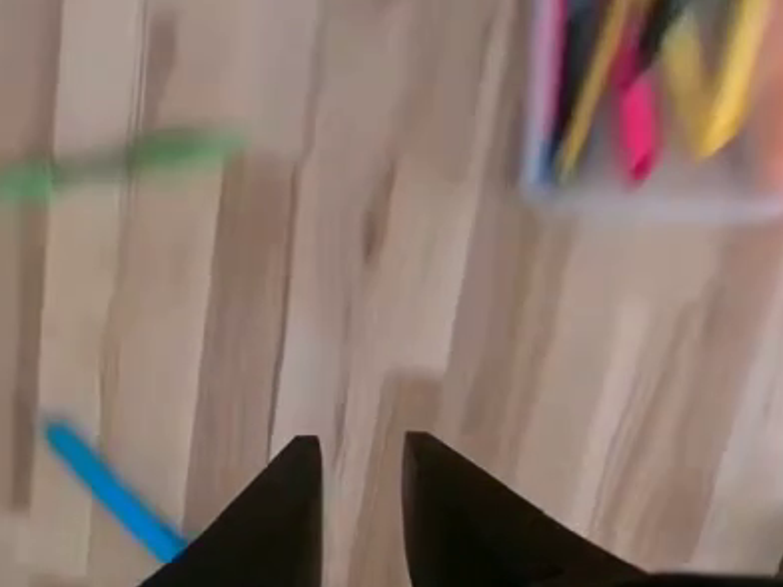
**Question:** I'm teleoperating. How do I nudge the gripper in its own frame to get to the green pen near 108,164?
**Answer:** 10.8 centimetres to the left / 2.8 centimetres up / 24.7 centimetres forward

